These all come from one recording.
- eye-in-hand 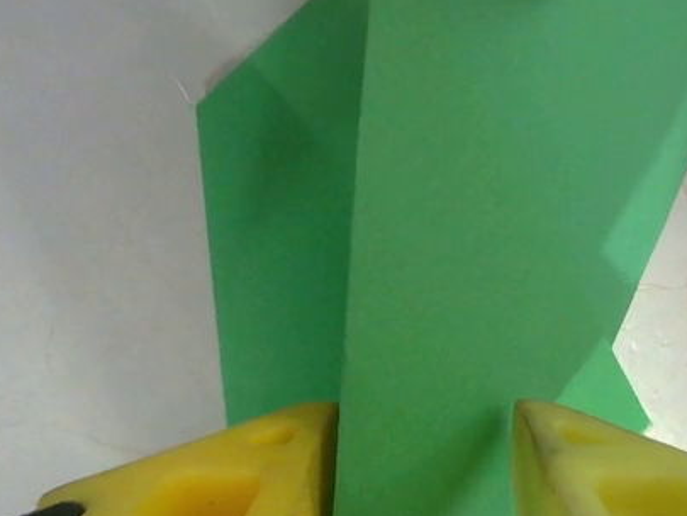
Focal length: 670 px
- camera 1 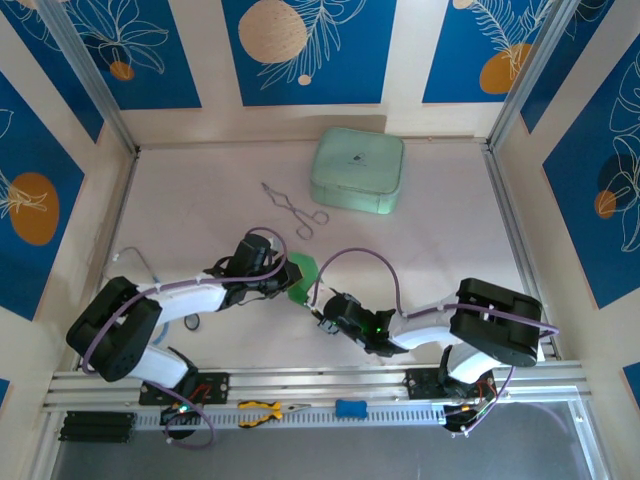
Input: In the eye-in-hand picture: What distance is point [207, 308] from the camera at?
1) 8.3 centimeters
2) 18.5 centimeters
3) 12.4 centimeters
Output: 3
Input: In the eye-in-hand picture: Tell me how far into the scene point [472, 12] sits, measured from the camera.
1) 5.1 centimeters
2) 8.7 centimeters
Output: 2
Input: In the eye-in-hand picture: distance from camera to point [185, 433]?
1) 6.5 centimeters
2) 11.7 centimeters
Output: 2
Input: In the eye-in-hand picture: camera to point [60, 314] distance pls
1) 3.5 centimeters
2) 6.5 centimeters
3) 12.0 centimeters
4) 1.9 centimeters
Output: 3
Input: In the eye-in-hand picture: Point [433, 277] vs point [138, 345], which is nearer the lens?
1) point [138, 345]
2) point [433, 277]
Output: 2
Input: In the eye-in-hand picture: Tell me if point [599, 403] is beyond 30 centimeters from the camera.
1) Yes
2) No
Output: 2
